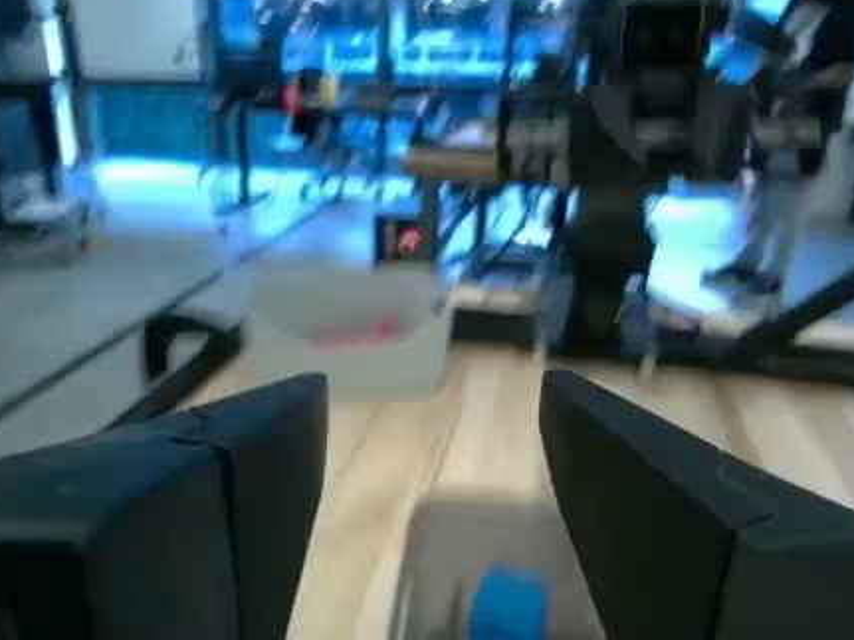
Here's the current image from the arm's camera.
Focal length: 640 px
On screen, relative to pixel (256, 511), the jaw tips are higher.
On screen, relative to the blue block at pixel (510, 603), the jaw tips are higher.
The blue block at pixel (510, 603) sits 22.5 cm from the gripper's fingertips.
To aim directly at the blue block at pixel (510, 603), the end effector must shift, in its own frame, down.
